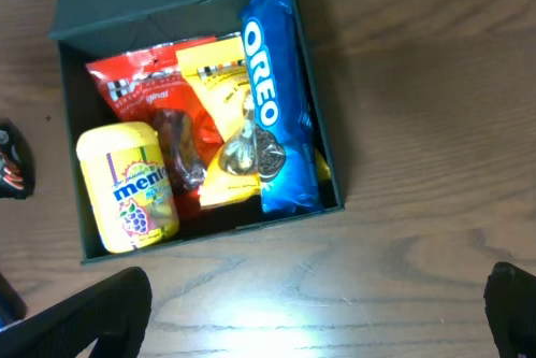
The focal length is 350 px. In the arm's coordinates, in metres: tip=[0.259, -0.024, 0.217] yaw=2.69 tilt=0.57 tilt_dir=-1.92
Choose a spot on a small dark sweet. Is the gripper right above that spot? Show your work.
Small dark sweet: at (1, 148)
Spot straight below the gripper: (333, 236)
Offset right in the image ≈ -0.319 m
Offset up in the image ≈ 0.080 m
Image right, in the arm's axes = (cos(yaw), sin(yaw)) = (cos(2.69), sin(2.69)) = (-0.900, 0.436)
Image up, in the arm's axes = (-sin(yaw), cos(yaw)) = (-0.436, -0.900)
Move = offset right · image right + offset up · image up = -0.319 · (-0.900, 0.436) + 0.080 · (-0.436, -0.900) = (0.252, -0.211) m
Goal = tip + move = (0.259, -0.024) + (0.252, -0.211) = (0.511, -0.235) m
Length of the move = √(0.252² + (-0.211)²) = 0.329 m
Lined up (within 0.02 m)? 0.329 ≥ 0.02, so no
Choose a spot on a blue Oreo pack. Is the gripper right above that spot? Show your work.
Blue Oreo pack: at (269, 31)
Spot straight below the gripper: (333, 236)
Offset right in the image ≈ -0.045 m
Offset up in the image ≈ 0.153 m
Image right, in the arm's axes = (cos(yaw), sin(yaw)) = (cos(2.69), sin(2.69)) = (-0.900, 0.436)
Image up, in the arm's axes = (-sin(yaw), cos(yaw)) = (-0.436, -0.900)
Move = offset right · image right + offset up · image up = -0.045 · (-0.900, 0.436) + 0.153 · (-0.436, -0.900) = (-0.026, -0.157) m
Goal = tip + move = (0.259, -0.024) + (-0.026, -0.157) = (0.233, -0.181) m
Length of the move = √((-0.026)² + (-0.157)²) = 0.159 m
Lined up (within 0.02 m)? 0.159 ≥ 0.02, so no
